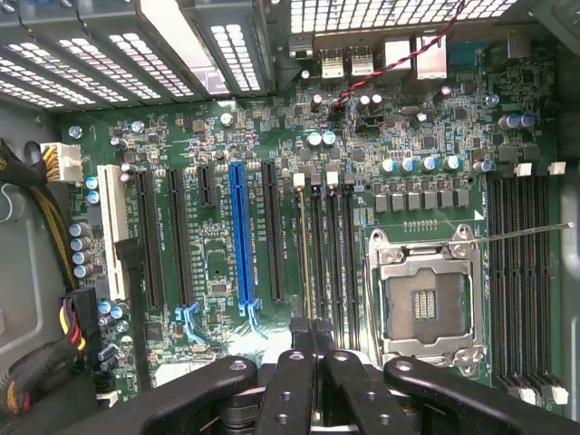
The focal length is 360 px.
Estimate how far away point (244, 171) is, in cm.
23.0
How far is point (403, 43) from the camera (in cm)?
19.9
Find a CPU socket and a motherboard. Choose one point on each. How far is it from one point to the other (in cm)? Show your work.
CPU socket: at (428, 283), depth ≈ 23.3 cm
Motherboard: at (291, 204), depth ≈ 23.5 cm
Gap in the image plane ≈ 10.4 cm
Depth gap = 23.5 - 23.3 = 0.2 cm
Total distance = sqrt(gap in the image plane^2 + depth gap^2) = sqrt(10.4^2 + 0.2^2) = 10.4 cm
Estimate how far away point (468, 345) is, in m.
0.233
